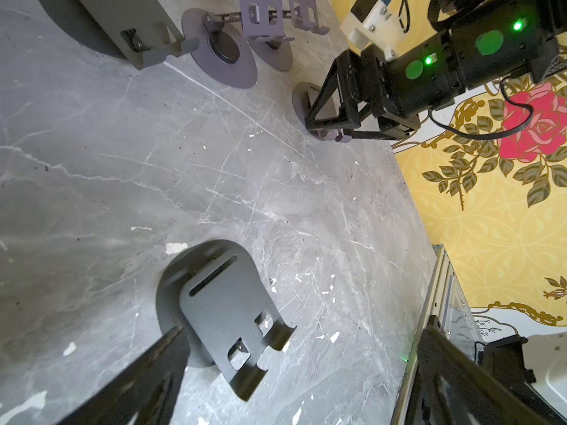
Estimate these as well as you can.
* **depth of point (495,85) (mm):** 420
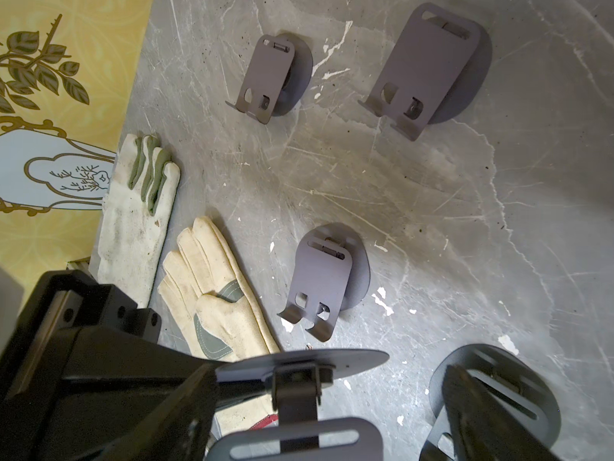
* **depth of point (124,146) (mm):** 446
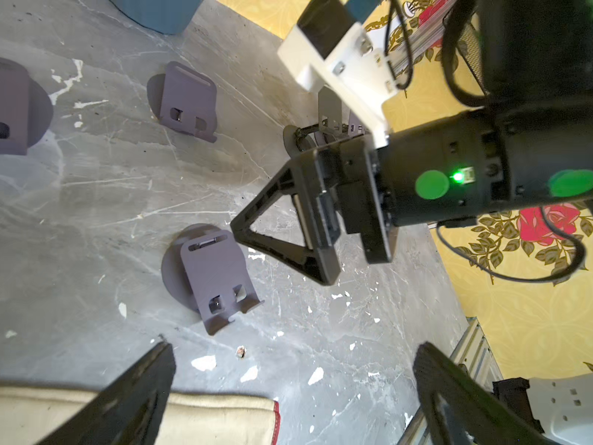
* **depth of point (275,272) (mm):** 306
